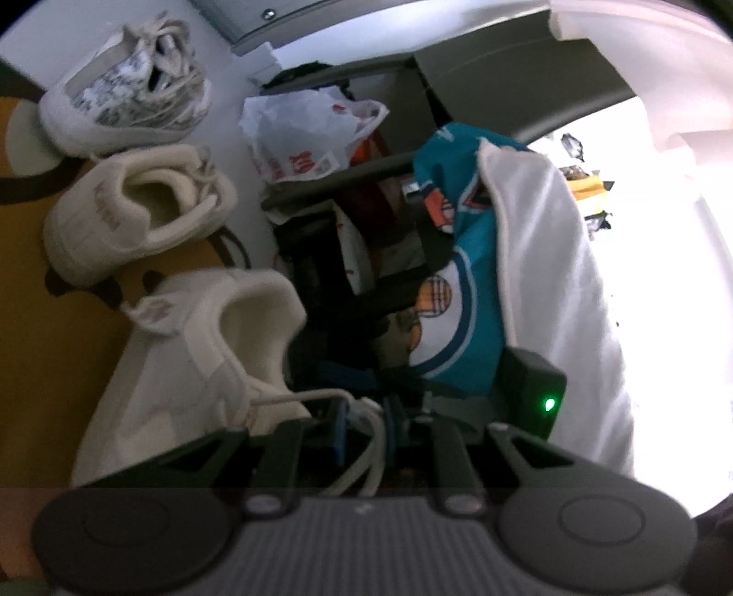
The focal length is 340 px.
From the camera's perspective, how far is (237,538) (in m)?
0.044

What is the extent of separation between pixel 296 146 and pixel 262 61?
1.040 feet

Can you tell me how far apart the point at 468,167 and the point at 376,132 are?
1.730 ft

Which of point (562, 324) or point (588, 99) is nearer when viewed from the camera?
point (562, 324)

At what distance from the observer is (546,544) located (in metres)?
0.041

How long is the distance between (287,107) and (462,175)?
0.367 metres

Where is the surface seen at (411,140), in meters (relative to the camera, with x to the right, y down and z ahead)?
(0.148, -0.555, 0.937)

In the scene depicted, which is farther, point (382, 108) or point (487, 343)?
point (382, 108)

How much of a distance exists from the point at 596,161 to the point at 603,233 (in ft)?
2.472

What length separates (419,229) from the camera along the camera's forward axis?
0.404 metres

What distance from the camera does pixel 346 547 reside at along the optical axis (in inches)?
1.69

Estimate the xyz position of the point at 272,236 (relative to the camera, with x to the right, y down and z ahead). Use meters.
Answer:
(-0.161, -0.147, 0.570)

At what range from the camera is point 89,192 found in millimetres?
150

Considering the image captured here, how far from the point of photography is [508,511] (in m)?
0.051

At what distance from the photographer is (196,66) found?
24.1 centimetres

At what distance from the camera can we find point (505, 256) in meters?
0.344

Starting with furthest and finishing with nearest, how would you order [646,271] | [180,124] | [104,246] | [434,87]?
[646,271] > [434,87] > [180,124] > [104,246]

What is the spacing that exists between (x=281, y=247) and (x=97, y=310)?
40.2 cm

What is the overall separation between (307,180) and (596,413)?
1.832ft

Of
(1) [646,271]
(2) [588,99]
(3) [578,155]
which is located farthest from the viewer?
(1) [646,271]

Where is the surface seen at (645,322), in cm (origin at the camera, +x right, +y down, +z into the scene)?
(167.1, 1.9, 148.9)

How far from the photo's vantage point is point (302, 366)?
1.713 ft

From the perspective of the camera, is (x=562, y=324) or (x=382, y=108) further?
(x=382, y=108)
